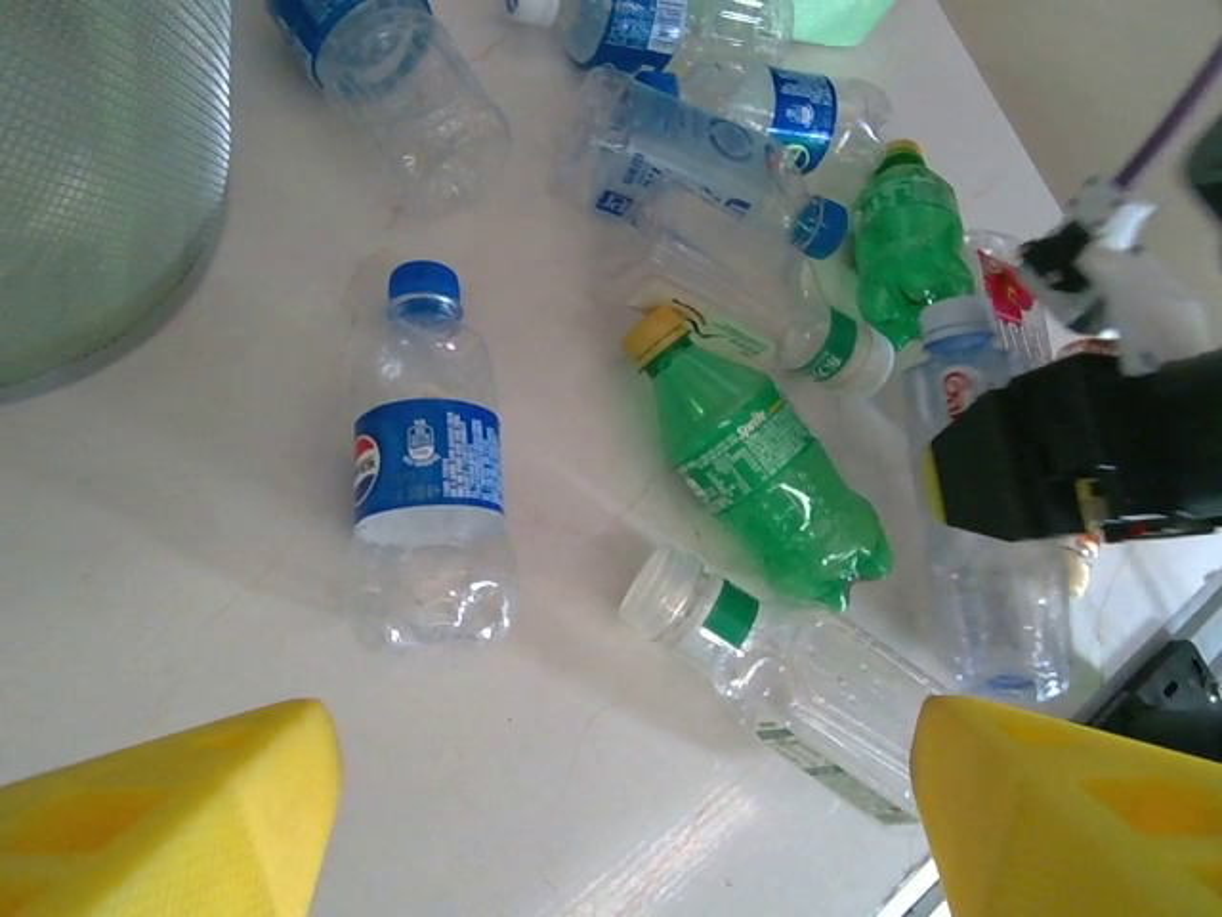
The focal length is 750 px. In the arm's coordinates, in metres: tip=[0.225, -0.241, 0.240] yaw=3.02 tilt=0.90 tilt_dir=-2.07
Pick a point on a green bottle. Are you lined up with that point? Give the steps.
Green bottle: at (736, 440)
Going straight down, the gripper lands at: (381, 745)
Offset right in the picture ≈ 0.130 m
Offset up in the picture ≈ 0.124 m
Picture right, in the arm's axes = (cos(yaw), sin(yaw)) = (cos(3.02), sin(3.02)) = (-0.993, 0.121)
Picture up, in the arm's axes = (-sin(yaw), cos(yaw)) = (-0.121, -0.993)
Move = offset right × picture right + offset up × picture up = 0.130 × (-0.993, 0.121) + 0.124 × (-0.121, -0.993) = (-0.144, -0.107) m
Target = tip + move = (0.225, -0.241) + (-0.144, -0.107) = (0.081, -0.348) m
Length of the move = √((-0.144)² + (-0.107)²) = 0.179 m
Lined up (within 0.02 m)? 0.179 ≥ 0.02, so no
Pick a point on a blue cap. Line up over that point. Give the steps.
Blue cap: at (821, 228)
Going straight down, the gripper lands at: (381, 745)
Offset right in the picture ≈ 0.204 m
Offset up in the picture ≈ 0.266 m
Picture right, in the arm's axes = (cos(yaw), sin(yaw)) = (cos(3.02), sin(3.02)) = (-0.993, 0.121)
Picture up, in the arm's axes = (-sin(yaw), cos(yaw)) = (-0.121, -0.993)
Move = offset right × picture right + offset up × picture up = 0.204 × (-0.993, 0.121) + 0.266 × (-0.121, -0.993) = (-0.235, -0.239) m
Target = tip + move = (0.225, -0.241) + (-0.235, -0.239) = (-0.010, -0.480) m
Length of the move = √((-0.235)² + (-0.239)²) = 0.335 m
Lined up to begin with (within 0.02 m)? 0.335 ≥ 0.02, so no
